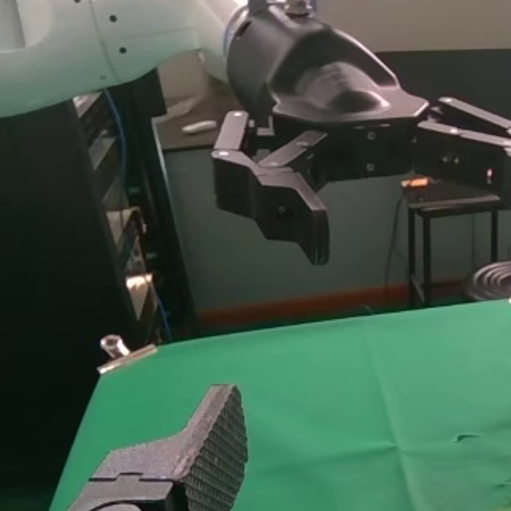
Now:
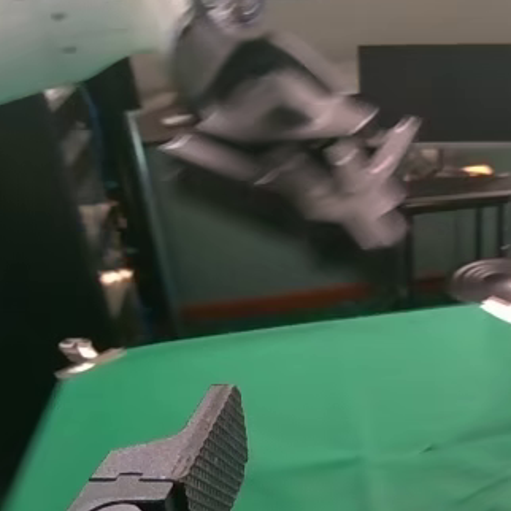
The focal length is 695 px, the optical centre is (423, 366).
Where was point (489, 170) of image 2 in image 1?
hidden
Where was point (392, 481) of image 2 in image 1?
[427, 468]
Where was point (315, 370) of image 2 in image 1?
[345, 364]
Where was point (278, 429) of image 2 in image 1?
[312, 419]
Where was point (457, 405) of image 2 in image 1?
[487, 396]
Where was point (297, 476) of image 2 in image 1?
[333, 464]
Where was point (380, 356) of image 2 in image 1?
[409, 350]
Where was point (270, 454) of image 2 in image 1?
[306, 444]
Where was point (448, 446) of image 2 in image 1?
[480, 435]
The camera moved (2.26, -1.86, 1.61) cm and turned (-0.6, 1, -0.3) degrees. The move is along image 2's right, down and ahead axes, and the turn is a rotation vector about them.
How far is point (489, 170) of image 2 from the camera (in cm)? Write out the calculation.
Same point in image 1: hidden, so can't triangulate
Estimated depth ≈ 316.6 cm
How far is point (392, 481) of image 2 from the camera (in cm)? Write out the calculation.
Same point in image 1: (427, 468)
Lens distortion: small
Without the rotation = (427, 468) rotated by (0.6, -1, 0.3) degrees = (414, 461)
Parallax in x = 414 - 392 = 22 px
Pixels from centre = 414 - 423 = -9 px
Depth = (focal length × move right - pixels from centre × move ahead) / parallax = (695 × 2.26 - (-9) × 1.61) / 22 = (1570.7 - (-14.49)) / 22 = 1585.19 / 22 = 72.1 cm
